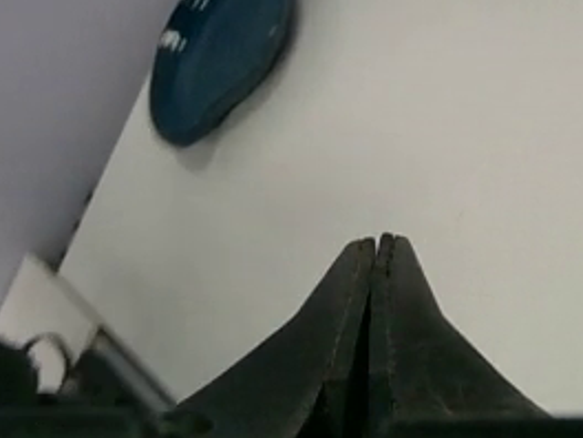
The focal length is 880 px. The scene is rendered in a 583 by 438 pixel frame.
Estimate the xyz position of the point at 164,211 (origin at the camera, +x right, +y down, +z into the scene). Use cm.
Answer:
(-9.7, -0.7, 70.5)

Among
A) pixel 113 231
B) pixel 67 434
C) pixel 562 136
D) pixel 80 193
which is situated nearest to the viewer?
pixel 67 434

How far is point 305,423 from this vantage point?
7.5 centimetres

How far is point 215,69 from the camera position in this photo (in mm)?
675

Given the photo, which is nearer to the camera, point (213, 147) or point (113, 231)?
point (213, 147)

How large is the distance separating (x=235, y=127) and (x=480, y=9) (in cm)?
23.4

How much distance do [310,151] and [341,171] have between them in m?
0.04

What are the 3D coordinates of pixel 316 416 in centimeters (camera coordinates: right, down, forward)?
(0.2, 1.7, 7.7)

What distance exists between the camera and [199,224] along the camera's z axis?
2.168 ft

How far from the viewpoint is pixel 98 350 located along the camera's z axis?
0.71 m

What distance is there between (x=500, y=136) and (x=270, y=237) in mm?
190

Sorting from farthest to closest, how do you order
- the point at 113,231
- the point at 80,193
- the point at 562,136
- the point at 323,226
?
the point at 80,193 > the point at 113,231 > the point at 323,226 > the point at 562,136

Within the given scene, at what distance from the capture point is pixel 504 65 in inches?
18.27

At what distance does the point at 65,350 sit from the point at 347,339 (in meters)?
0.69

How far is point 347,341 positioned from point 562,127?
0.35m

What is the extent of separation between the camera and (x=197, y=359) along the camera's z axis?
0.61m

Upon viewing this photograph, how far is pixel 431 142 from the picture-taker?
49.2 cm

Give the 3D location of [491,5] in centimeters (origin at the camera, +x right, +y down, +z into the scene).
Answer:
(11.4, -12.2, 48.5)

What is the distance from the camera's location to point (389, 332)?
0.10m

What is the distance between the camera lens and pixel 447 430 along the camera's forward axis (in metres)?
0.03

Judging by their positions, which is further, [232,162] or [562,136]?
[232,162]

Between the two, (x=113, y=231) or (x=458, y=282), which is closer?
(x=458, y=282)

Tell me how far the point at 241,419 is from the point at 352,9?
1.761ft
